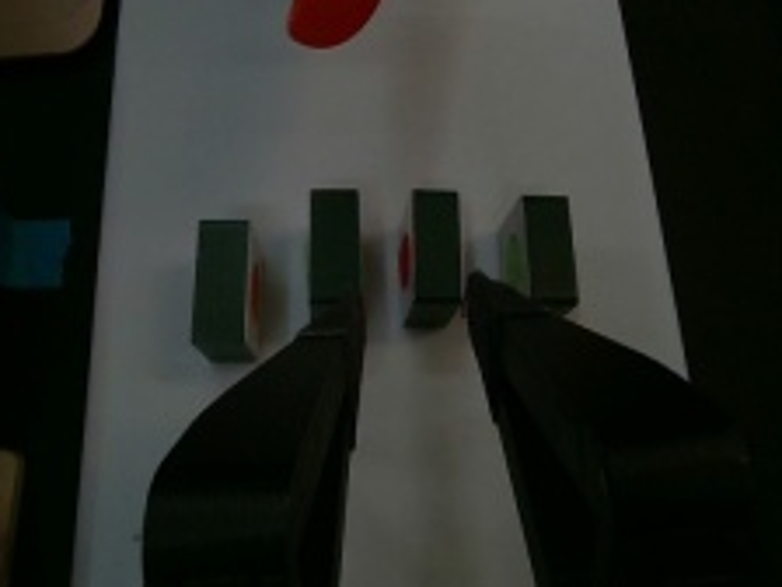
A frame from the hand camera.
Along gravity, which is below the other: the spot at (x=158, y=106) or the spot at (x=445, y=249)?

the spot at (x=158, y=106)

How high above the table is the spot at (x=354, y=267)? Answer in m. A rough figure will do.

about 0.04 meters

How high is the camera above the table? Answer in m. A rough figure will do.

about 0.24 meters

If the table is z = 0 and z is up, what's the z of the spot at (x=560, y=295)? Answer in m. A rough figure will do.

about 0.04 meters

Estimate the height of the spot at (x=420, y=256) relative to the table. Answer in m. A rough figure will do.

about 0.04 meters

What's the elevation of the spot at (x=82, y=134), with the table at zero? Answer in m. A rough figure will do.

about 0.00 meters

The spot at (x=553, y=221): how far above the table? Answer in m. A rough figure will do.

about 0.04 meters

